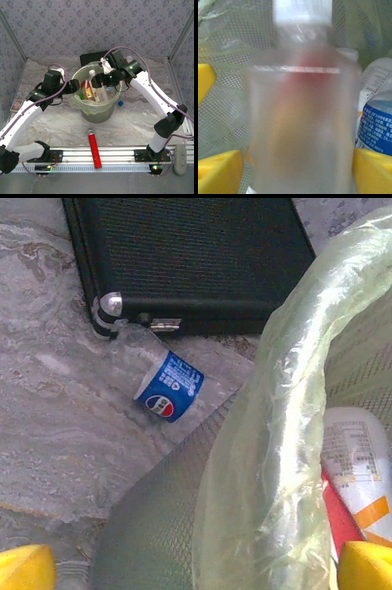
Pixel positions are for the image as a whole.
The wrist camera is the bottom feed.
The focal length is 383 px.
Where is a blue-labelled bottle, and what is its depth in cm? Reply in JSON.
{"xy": [165, 387], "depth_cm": 33.7}
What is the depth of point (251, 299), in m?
0.409
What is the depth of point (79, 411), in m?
0.350
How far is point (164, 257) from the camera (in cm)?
37.3
